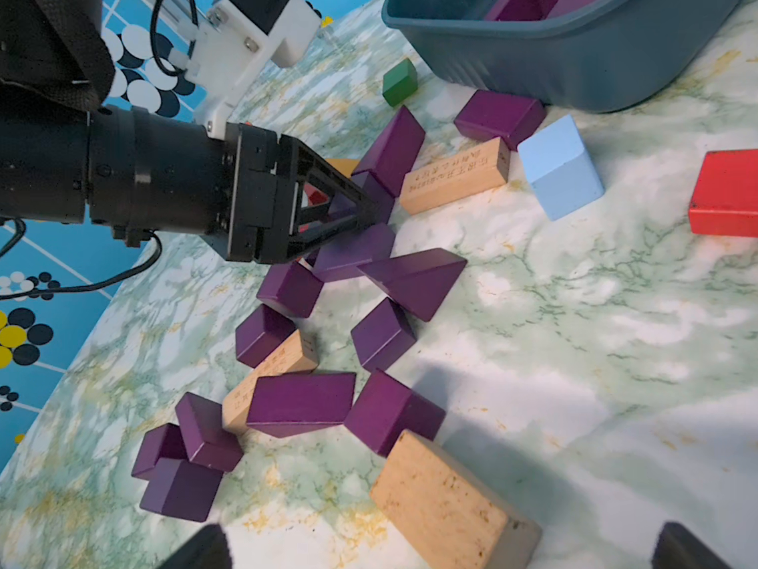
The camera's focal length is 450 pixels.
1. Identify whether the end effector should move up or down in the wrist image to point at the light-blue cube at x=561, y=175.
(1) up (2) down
1
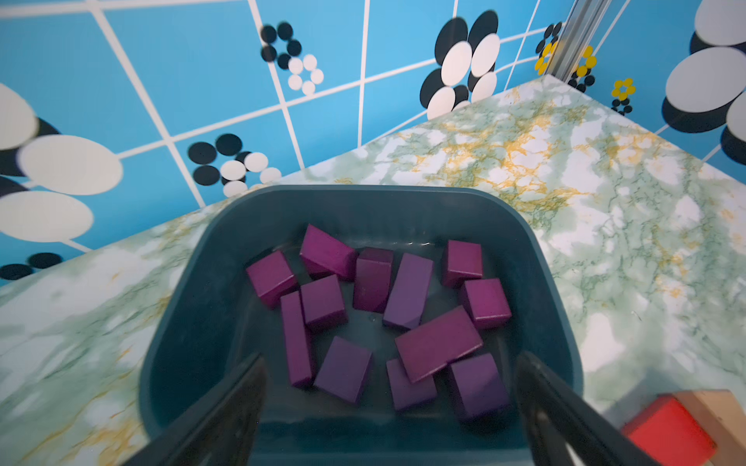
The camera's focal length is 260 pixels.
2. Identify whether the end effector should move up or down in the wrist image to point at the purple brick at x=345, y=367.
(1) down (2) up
1
